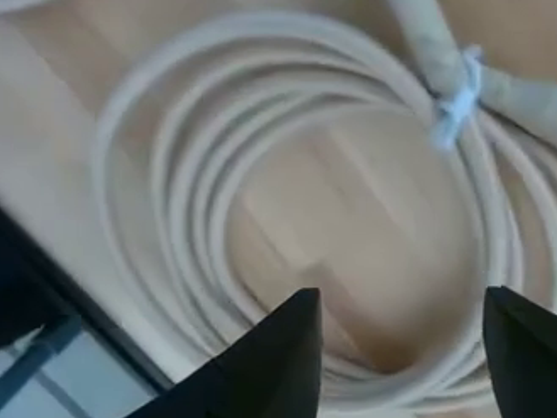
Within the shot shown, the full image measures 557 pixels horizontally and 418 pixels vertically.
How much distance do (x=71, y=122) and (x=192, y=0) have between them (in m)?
0.069

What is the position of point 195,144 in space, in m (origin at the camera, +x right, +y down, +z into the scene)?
(-0.025, -0.020, 0.180)

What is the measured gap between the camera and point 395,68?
0.131 metres

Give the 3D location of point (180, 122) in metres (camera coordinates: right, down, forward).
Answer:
(-0.030, -0.028, 0.184)

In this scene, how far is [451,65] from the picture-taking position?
12.3 cm

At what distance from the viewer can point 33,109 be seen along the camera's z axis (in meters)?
0.210

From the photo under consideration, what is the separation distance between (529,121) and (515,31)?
2.3 centimetres

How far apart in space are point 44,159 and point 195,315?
0.081 m

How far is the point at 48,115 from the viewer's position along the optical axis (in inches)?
8.23

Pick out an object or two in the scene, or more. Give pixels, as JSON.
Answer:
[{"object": "beige cable coil", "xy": [351, 244]}]

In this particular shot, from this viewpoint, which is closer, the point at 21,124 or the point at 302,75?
the point at 302,75

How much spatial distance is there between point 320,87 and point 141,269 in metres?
0.113

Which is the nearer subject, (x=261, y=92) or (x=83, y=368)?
(x=261, y=92)

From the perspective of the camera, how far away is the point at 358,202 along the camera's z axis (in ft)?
0.576

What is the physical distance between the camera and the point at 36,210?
9.35 inches

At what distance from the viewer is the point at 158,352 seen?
10.06 inches

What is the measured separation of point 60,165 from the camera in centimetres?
22.0
